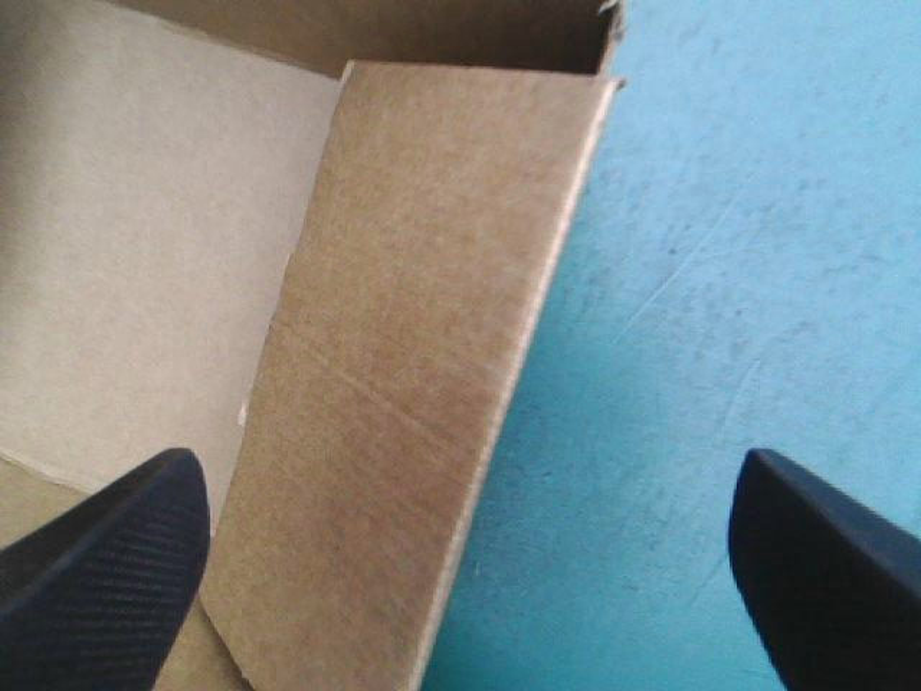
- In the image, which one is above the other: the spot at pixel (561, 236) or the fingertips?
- The spot at pixel (561, 236).
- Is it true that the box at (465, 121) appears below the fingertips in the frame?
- No.
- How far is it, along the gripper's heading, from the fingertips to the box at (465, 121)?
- 2.6 in.
